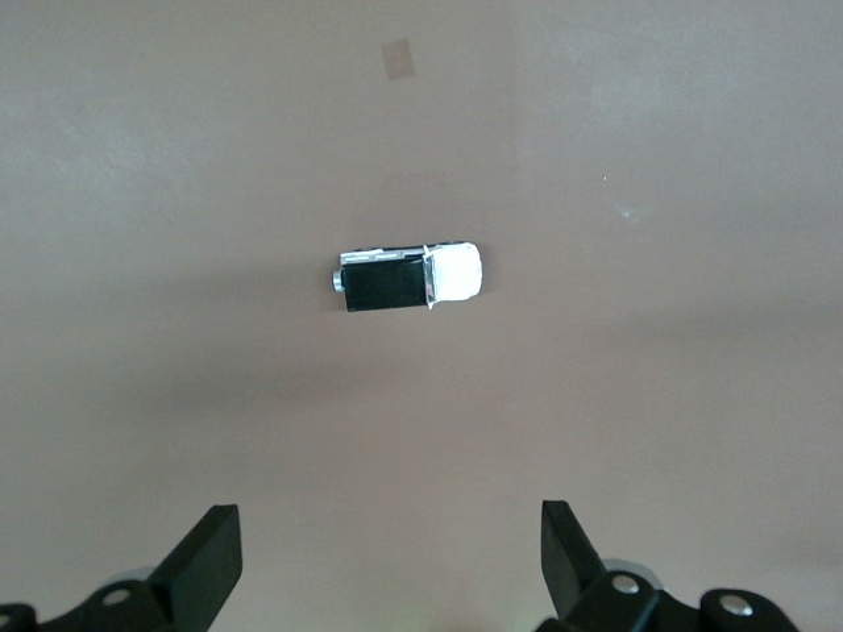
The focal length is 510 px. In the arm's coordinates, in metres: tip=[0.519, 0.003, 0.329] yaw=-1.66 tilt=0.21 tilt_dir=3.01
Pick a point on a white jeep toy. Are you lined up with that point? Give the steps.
White jeep toy: at (405, 279)
Going straight down, the gripper lands at: (416, 294)
Gap right in the image ≈ -0.009 m
Gap up in the image ≈ 0.013 m
Image right, in the arm's axes = (cos(yaw), sin(yaw)) = (cos(-1.66), sin(-1.66)) = (-0.089, -0.996)
Image up, in the arm's axes = (-sin(yaw), cos(yaw)) = (0.996, -0.089)
Move = gap right × image right + gap up × image up = -0.009 × (-0.089, -0.996) + 0.013 × (0.996, -0.089) = (0.014, 0.008) m
Target = tip + move = (0.519, 0.003) + (0.014, 0.008) = (0.533, 0.011) m
Length of the move = √(0.014² + 0.008²) = 0.016 m
Lined up (within 0.02 m)? 0.016 < 0.02, so yes
